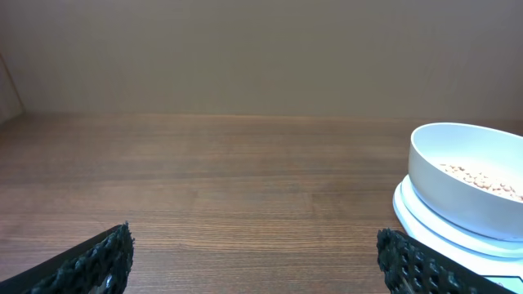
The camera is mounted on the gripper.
**Could you work out how far sideways the hand needs to shift to line up with the scale @ (491, 256)?**
235mm right

**Where does the bowl @ (466, 145) sit laterally compared with the fingertips?**
279mm right

**fingertips to the scale @ (491, 256), forward component along the gripper's axis only?**
122mm

**Compute the up-down displacement of the scale @ (491, 256) from the gripper's pointing axis in the end effector's frame.**
146mm down

**Moving forward 470mm along where it's aimed, does the hand stay short of the bowl @ (466, 145)? (yes/no)**
No

